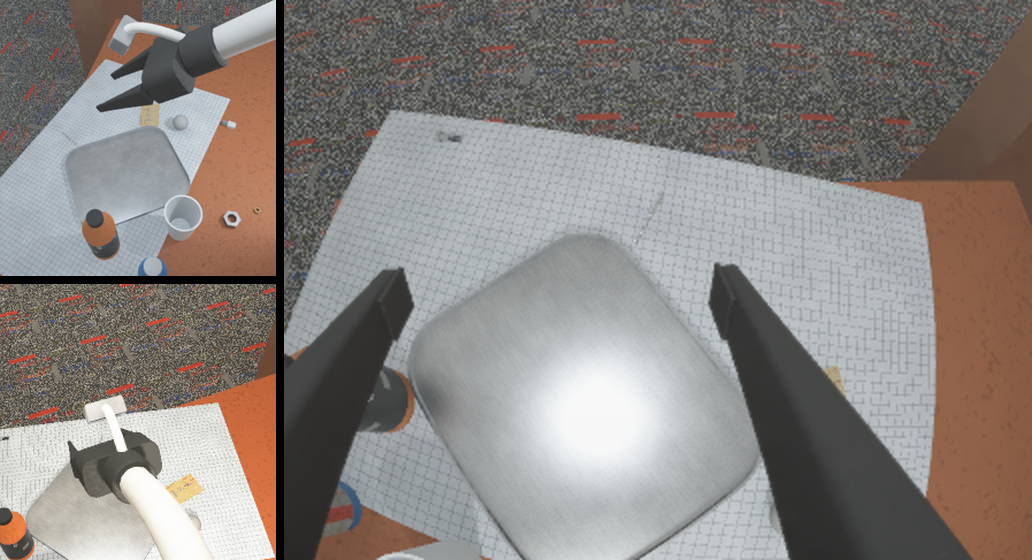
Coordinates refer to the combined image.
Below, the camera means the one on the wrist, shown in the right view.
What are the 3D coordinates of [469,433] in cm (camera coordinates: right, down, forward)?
(-15.5, 13.7, 32.4)

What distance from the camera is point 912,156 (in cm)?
132.4

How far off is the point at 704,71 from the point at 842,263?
3.839 feet

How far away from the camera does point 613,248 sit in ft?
1.29

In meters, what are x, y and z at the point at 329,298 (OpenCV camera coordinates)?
(-0.333, 0.034, 0.344)

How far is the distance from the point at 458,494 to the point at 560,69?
4.441ft

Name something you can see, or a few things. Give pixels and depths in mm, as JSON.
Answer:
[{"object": "tray", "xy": [582, 411], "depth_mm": 344}]

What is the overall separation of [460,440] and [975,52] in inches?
107.23

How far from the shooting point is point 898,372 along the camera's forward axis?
1.258ft

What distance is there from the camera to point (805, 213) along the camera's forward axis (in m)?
0.43

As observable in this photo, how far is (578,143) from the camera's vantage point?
434mm

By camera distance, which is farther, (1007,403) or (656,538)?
(1007,403)

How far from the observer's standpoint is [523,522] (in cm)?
30.5

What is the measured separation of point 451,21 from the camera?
4.440 feet

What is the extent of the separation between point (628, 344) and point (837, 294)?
211 mm

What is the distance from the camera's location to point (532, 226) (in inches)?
15.60
